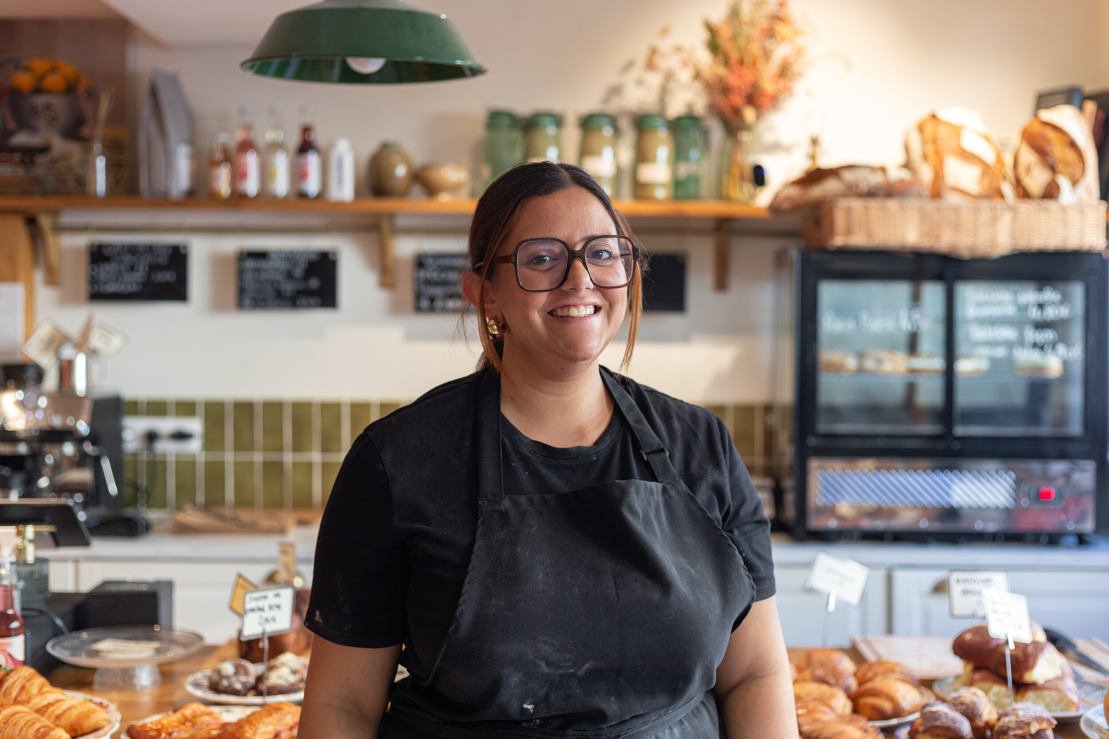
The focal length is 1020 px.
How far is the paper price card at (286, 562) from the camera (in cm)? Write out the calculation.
Edges: (287, 541), (286, 583)
Real size ≈ 8.7 cm
Size in pixels = √((287 − 286)² + (583 − 541)²) = 42 px
Depth = focal length × real size / size in pixels = 1020 × 8.7 / 42 = 211.3 cm
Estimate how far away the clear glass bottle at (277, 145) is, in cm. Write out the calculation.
Edges: (275, 104), (275, 197)
Real size ≈ 33.1 cm
Size in pixels = 197 − 104 = 93 px
Depth = focal length × real size / size in pixels = 1020 × 33.1 / 93 = 363.0 cm
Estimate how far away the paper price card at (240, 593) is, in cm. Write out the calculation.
Edges: (248, 579), (231, 610)
Real size ≈ 6.6 cm
Size in pixels = √((248 − 231)² + (610 − 579)²) = 35 px
Depth = focal length × real size / size in pixels = 1020 × 6.6 / 35 = 192.3 cm
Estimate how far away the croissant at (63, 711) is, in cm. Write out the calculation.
Edges: (38, 694), (99, 729)
Real size ≈ 10.8 cm
Size in pixels = √((99 − 38)² + (729 − 694)²) = 70 px
Depth = focal length × real size / size in pixels = 1020 × 10.8 / 70 = 157.4 cm
